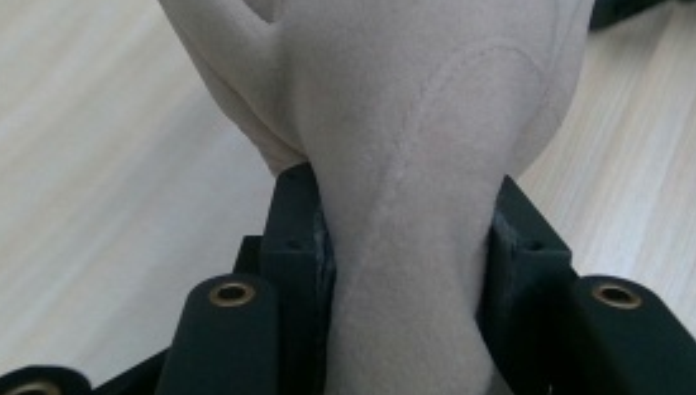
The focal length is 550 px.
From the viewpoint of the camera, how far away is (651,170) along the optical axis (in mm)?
243

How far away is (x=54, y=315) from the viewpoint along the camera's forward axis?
0.20 meters

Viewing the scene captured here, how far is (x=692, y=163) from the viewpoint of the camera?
0.25 metres

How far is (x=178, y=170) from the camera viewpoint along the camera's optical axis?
0.742 feet

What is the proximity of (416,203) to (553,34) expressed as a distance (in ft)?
0.15

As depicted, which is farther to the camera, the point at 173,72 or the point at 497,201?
the point at 173,72

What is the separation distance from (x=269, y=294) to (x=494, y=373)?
3.2 cm

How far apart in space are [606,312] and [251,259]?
5.2 cm

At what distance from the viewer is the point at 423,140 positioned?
0.08 m

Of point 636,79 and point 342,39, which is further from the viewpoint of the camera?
point 636,79

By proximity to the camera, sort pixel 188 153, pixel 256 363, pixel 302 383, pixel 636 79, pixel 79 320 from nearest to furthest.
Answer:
1. pixel 256 363
2. pixel 302 383
3. pixel 79 320
4. pixel 188 153
5. pixel 636 79

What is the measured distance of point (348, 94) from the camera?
0.09 m

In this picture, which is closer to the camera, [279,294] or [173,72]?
[279,294]

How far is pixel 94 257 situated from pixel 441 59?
17.2 cm

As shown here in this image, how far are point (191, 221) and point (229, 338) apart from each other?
16.1 centimetres

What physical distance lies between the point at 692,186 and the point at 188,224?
0.711ft

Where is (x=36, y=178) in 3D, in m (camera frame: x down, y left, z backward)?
(-0.008, 0.126, -0.220)

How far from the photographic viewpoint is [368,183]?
0.279ft

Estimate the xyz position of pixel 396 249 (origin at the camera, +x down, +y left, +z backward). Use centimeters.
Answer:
(0.8, -0.7, -8.2)

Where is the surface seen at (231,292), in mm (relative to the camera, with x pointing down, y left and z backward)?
(13, 16, -75)

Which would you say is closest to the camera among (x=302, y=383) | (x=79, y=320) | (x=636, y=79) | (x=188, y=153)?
(x=302, y=383)

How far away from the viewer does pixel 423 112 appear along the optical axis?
0.09 meters

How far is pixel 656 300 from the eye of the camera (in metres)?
0.07
